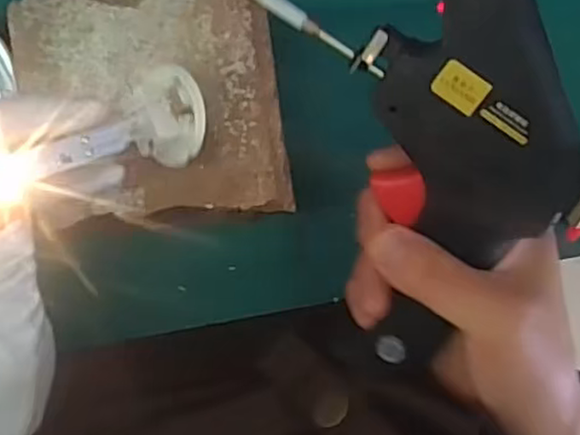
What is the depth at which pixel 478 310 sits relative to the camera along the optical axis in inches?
10.17

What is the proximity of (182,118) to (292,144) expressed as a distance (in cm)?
8.9

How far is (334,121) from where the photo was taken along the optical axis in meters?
0.335

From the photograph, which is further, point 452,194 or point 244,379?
point 244,379

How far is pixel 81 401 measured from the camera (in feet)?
1.068

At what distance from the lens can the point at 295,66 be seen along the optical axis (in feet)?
1.085

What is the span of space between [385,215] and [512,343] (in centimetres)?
6.8

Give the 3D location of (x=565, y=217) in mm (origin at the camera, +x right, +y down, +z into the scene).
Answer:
(101, 0, 246)

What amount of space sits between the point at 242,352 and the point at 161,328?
0.042 meters

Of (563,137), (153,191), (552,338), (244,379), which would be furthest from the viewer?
(244,379)

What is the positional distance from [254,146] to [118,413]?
0.132 meters

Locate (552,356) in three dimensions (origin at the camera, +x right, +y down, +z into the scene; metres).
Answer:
(0.101, 0.053, 0.267)

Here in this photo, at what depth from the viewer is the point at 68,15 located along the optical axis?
28.3 centimetres

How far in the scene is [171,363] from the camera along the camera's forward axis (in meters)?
0.339

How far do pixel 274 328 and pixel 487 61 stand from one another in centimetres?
17.1

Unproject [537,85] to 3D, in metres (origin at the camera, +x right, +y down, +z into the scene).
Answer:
(0.088, -0.046, 0.231)

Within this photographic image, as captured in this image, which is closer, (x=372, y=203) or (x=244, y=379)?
(x=372, y=203)

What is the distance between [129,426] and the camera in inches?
12.38

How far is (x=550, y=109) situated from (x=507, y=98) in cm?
1.6

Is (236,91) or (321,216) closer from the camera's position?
(236,91)

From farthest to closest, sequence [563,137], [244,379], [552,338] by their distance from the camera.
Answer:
[244,379]
[552,338]
[563,137]

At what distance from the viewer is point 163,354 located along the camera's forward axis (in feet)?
1.130

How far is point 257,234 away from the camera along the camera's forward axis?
0.347 meters
